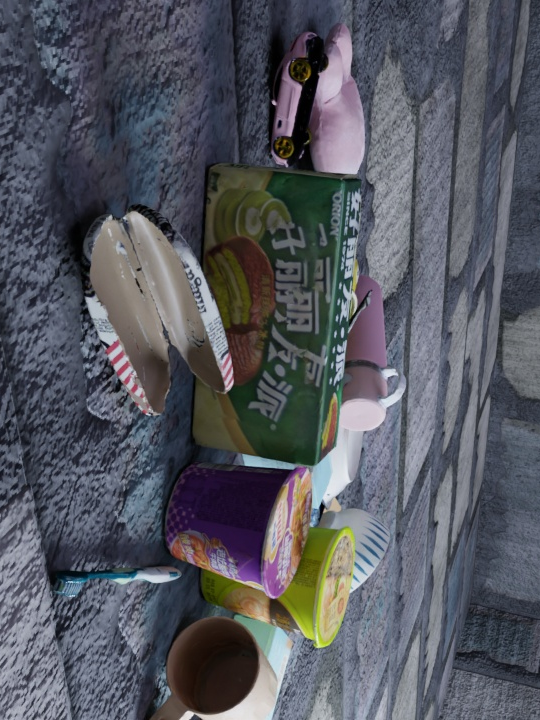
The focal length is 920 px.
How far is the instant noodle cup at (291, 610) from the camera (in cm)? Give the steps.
Edge pixels: (200, 587), (350, 587)
Actual size ≈ 14.1 cm
Size in pixels = 350 - 200 = 150 px
Distance from the camera = focal length * actual size / size in pixels = 920 * 14.1 / 150 = 86.5 cm
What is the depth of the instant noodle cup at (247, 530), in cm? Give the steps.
Edge pixels: (163, 526), (310, 526)
Actual size ≈ 12.4 cm
Size in pixels = 310 - 163 = 147 px
Distance from the camera = focal length * actual size / size in pixels = 920 * 12.4 / 147 = 77.6 cm
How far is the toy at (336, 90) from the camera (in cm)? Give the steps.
Edge pixels: (337, 24), (336, 173)
Actual size ≈ 15.1 cm
Size in pixels = sqrt((337 - 336)^2 + (173 - 24)^2) = 149 px
Distance from the camera = focal length * actual size / size in pixels = 920 * 15.1 / 149 = 93.2 cm
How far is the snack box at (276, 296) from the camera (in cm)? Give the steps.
Edge pixels: (286, 169), (268, 458)
Actual size ≈ 24.1 cm
Size in pixels = sqrt((286 - 268)^2 + (458 - 169)^2) = 290 px
Distance from the camera = focal length * actual size / size in pixels = 920 * 24.1 / 290 = 76.5 cm
